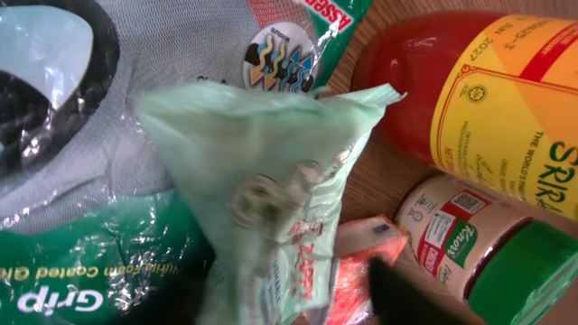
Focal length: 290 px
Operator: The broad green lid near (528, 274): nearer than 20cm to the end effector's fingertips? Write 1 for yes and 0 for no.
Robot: 1
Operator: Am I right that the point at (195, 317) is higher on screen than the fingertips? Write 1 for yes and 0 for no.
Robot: 0.
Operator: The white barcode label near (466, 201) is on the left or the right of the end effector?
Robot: Right.
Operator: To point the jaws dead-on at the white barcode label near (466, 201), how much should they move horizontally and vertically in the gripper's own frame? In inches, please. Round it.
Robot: Right: 4in; down: 1in.
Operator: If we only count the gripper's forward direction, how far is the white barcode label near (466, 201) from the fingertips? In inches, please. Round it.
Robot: Approx. 3in.
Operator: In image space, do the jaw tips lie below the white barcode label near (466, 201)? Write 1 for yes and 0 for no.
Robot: 1.
